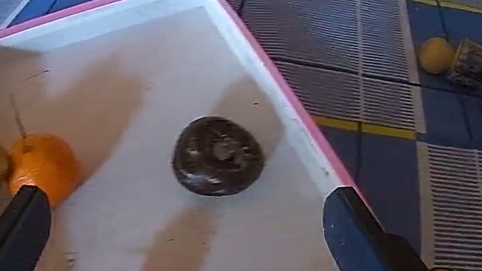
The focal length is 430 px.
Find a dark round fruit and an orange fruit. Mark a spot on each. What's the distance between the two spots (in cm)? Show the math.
Dark round fruit: pixel (217, 159), depth ≈ 20.4 cm
Orange fruit: pixel (41, 159), depth ≈ 20.4 cm
Difference in the image plane ≈ 8.9 cm
Depth difference = 20.4 - 20.4 = 0.0 cm
Total distance = √(difference in the image plane² + depth difference²) = √(8.9² + 0.0²) = 8.9 cm
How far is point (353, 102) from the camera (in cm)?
25.6
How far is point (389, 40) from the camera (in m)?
0.298
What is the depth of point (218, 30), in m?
0.310
